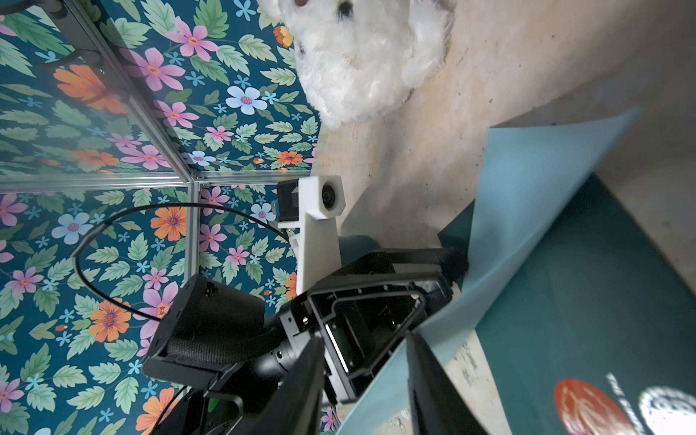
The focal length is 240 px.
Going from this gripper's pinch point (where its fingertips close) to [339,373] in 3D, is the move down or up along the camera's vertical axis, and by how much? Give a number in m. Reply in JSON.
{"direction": "down", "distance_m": 0.024}

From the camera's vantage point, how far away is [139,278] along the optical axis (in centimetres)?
69.4

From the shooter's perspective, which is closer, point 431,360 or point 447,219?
point 431,360

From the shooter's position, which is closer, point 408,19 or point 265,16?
point 408,19

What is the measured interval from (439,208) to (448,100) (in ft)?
0.253

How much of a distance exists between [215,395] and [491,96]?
9.68 inches

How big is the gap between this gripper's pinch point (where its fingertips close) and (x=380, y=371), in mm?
29

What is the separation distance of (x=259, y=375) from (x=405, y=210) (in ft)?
0.583

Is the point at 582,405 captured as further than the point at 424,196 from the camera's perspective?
No

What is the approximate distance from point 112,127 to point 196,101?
20.7cm

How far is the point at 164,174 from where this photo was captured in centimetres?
76.0

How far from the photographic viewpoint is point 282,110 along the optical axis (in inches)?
24.57

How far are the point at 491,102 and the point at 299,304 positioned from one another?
16.2cm

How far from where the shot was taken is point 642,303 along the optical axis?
0.090 meters

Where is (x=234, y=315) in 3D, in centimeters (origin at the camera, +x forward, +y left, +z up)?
(17.0, 8.6, -6.7)

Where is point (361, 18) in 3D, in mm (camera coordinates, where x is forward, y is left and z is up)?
(171, -3, 127)

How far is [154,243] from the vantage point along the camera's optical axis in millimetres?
730

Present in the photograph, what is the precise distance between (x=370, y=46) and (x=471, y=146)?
0.099m

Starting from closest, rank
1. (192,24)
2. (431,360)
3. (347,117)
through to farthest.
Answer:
(431,360), (347,117), (192,24)

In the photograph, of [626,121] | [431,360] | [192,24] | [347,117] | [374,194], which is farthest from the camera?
[192,24]

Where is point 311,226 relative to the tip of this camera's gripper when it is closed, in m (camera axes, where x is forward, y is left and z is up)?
(0.065, 0.031, 0.043)

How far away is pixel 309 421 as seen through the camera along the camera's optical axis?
6.6 centimetres

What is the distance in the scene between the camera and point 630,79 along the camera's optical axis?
0.295 ft

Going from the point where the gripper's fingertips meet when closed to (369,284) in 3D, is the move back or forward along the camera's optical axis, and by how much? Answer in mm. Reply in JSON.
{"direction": "forward", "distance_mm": 39}

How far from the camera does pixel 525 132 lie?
127 millimetres

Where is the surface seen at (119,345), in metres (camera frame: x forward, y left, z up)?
(0.637, 0.623, -0.325)

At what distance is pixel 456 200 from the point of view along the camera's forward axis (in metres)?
0.179
